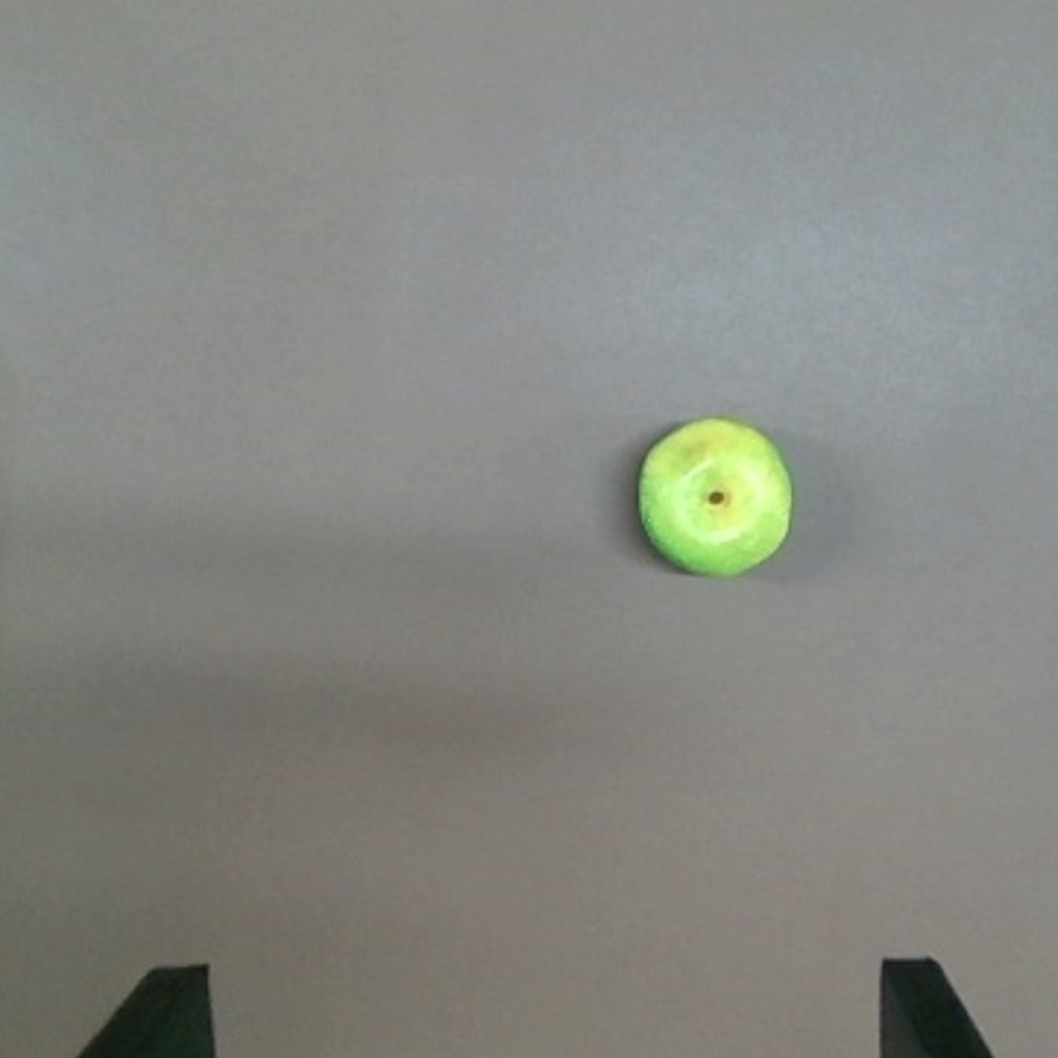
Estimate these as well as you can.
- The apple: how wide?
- 7.3cm
